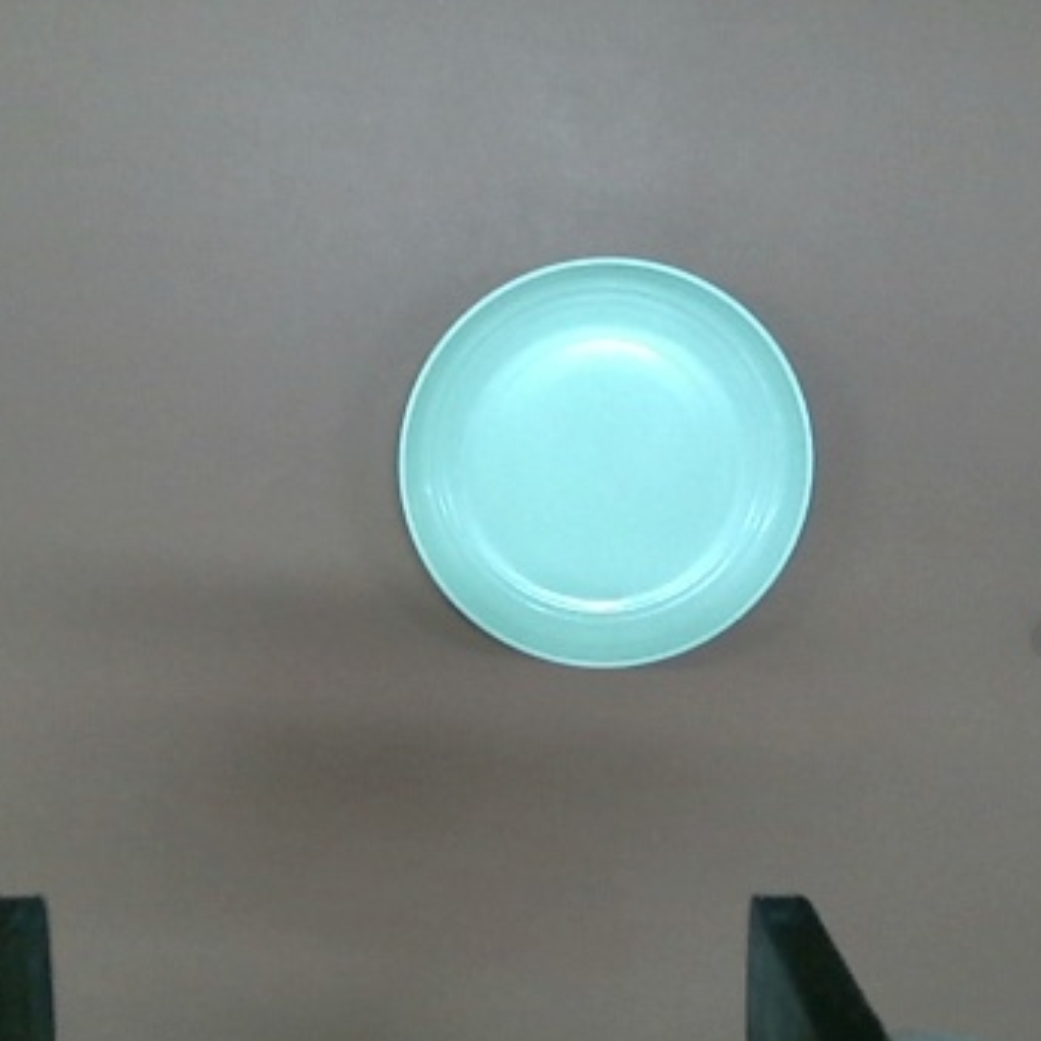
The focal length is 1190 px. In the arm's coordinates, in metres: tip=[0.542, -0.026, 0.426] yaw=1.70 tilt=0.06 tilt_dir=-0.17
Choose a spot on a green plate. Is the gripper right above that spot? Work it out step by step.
Green plate: pixel (605, 438)
Spot straight below the gripper: (471, 475)
Error right in the picture ≈ 0.066 m
Error up in the picture ≈ 0.018 m
Picture right, in the arm's axes = (cos(yaw), sin(yaw)) = (cos(1.70), sin(1.70)) = (-0.129, 0.992)
Picture up, in the arm's axes = (-sin(yaw), cos(yaw)) = (-0.992, -0.129)
Move = error right × picture right + error up × picture up = 0.066 × (-0.129, 0.992) + 0.018 × (-0.992, -0.129) = (-0.026, 0.063) m
Target = tip + move = (0.542, -0.026) + (-0.026, 0.063) = (0.516, 0.037) m
Length of the move = √((-0.026)² + 0.063²) = 0.068 m
Lined up (within 0.02 m)? 0.068 ≥ 0.02, so no
